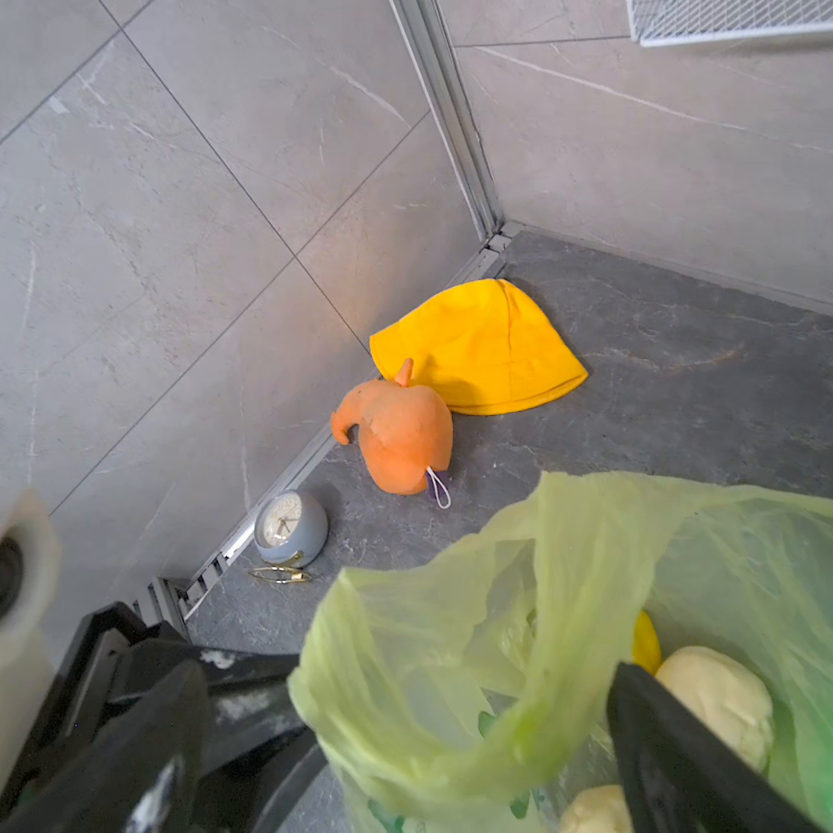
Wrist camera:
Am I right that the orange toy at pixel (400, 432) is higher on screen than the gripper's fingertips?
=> Yes.
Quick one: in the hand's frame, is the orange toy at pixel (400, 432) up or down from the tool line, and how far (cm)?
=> The TCP, moving up or down in the end effector's frame to center on the orange toy at pixel (400, 432), needs to go 14.3 cm down.
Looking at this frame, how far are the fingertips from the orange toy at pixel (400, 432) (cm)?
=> Measured at the fingertips, my distance to the orange toy at pixel (400, 432) is 39.4 cm.
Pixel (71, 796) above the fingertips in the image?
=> No.
